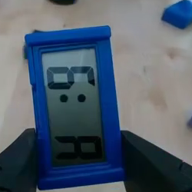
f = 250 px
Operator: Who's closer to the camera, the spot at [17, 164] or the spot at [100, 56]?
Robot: the spot at [17, 164]
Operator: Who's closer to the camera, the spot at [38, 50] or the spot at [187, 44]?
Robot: the spot at [38, 50]
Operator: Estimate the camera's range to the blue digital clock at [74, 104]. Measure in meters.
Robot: 0.099 metres
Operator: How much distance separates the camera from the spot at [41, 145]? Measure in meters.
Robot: 0.096 metres
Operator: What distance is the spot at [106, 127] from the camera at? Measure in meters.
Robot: 0.100 metres
